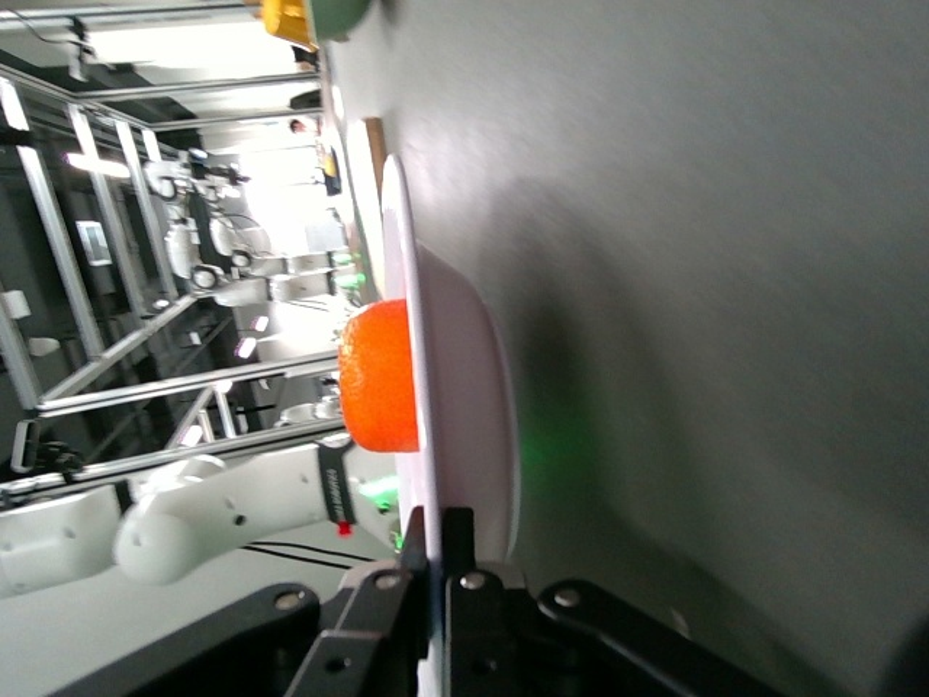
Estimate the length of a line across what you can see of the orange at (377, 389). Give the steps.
Real size ≈ 5.5 cm
Opposite edges: (370, 304), (382, 450)
Size in the image = sqrt((382 - 370)^2 + (450 - 304)^2) = 146 px
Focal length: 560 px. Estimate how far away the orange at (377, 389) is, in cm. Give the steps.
Depth = focal length * real size / size in the image = 560 * 5.5 / 146 = 21.1 cm
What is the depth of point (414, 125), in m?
0.379
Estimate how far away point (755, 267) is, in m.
0.092
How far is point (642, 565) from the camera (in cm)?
15.0
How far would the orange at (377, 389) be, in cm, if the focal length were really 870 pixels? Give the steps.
Depth = focal length * real size / size in the image = 870 * 5.5 / 146 = 32.8 cm
